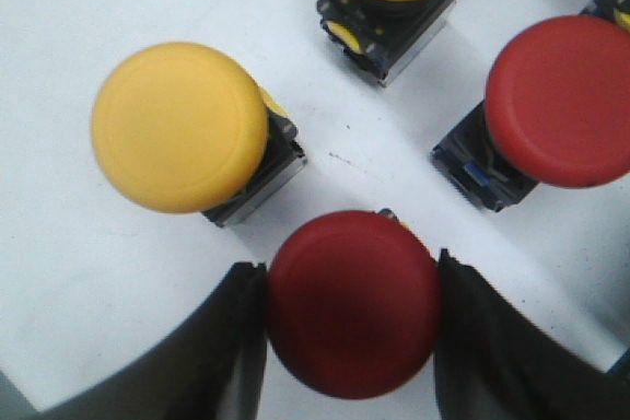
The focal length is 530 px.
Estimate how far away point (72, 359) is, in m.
0.18
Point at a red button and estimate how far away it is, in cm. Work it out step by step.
Pixel: (574, 106)
Edges: (574, 16), (574, 186)
Apparent size = 186 - 16 = 170 px
Actual size ≈ 3.7 cm
Distance = focal length · actual size / apparent size = 530 · 3.7 / 170 = 11.5 cm
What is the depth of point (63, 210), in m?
0.19
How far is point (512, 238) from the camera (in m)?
0.19
